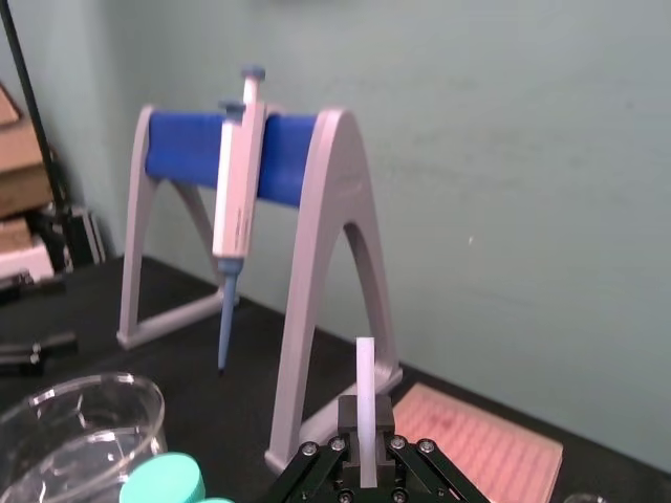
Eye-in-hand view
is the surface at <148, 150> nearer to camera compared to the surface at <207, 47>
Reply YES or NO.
YES
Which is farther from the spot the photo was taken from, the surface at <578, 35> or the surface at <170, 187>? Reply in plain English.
The surface at <170, 187> is farther.
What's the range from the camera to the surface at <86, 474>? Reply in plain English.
23.8 centimetres.
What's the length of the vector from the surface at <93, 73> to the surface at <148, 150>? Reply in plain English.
Approximately 101.4 centimetres.
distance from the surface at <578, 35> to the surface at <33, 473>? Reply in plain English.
About 65.5 centimetres, straight-line.
